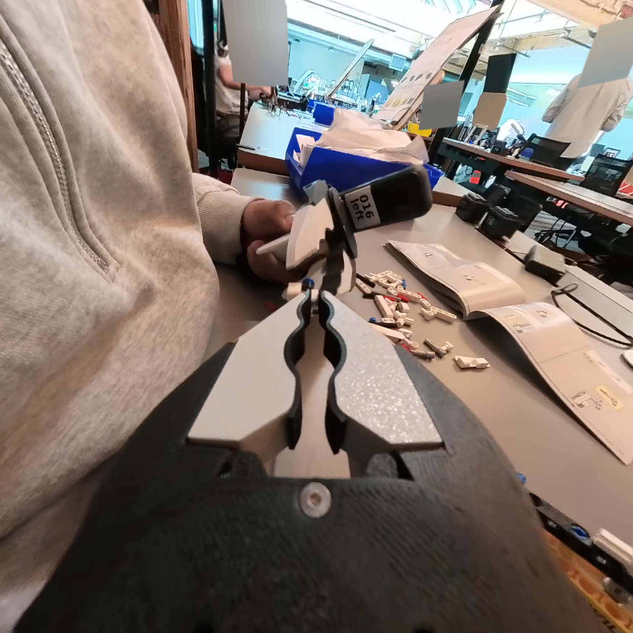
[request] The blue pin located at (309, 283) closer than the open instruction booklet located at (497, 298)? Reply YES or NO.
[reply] YES.
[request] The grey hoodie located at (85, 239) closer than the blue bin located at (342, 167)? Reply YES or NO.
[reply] YES.
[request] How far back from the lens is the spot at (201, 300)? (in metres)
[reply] Approx. 0.202m.
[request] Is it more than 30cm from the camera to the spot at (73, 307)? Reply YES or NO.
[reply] NO.
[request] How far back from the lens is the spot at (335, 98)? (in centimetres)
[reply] Approx. 377.8cm.
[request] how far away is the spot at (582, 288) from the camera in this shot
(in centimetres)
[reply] Approx. 49.9cm.
